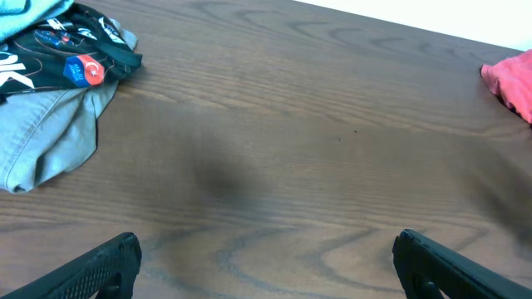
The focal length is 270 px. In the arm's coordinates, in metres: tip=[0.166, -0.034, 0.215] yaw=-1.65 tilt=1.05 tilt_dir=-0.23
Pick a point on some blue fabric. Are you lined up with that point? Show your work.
Blue fabric: at (46, 117)
Going straight down, the gripper lands at: (211, 295)
Error right in the picture ≈ -0.195 m
Error up in the picture ≈ 0.156 m
Picture right, in the arm's axes = (cos(yaw), sin(yaw)) = (cos(-1.65), sin(-1.65)) = (-0.079, -0.997)
Picture up, in the arm's axes = (-sin(yaw), cos(yaw)) = (0.997, -0.079)
Move = error right × picture right + error up × picture up = -0.195 × (-0.079, -0.997) + 0.156 × (0.997, -0.079) = (0.171, 0.182) m
Target = tip + move = (0.166, -0.034) + (0.171, 0.182) = (0.337, 0.148) m
Distance to move = √(0.171² + 0.182²) = 0.250 m
Lined up (within 0.02 m)? 0.250 ≥ 0.02, so no
